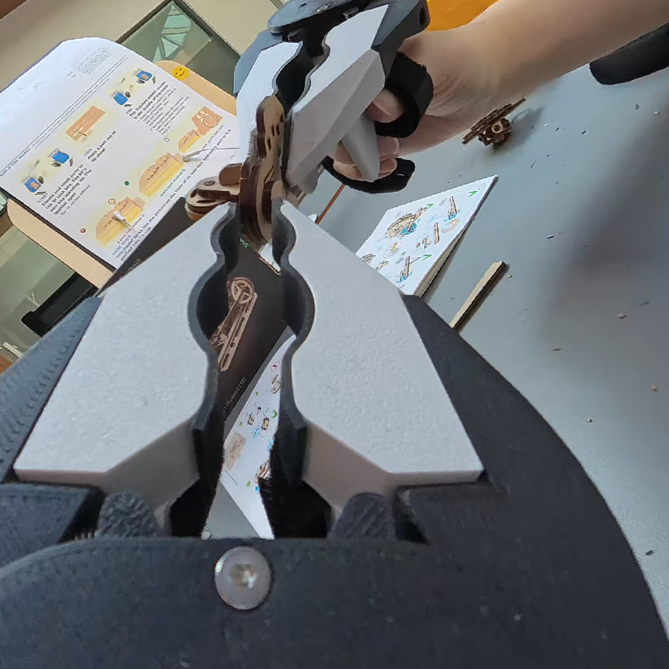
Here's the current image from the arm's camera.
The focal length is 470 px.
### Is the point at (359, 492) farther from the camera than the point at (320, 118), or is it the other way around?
I think the point at (320, 118).

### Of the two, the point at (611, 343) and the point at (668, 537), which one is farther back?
That's the point at (611, 343).

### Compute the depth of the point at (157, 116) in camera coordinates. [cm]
It's 59.9 centimeters away.

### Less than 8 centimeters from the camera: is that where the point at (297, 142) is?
No

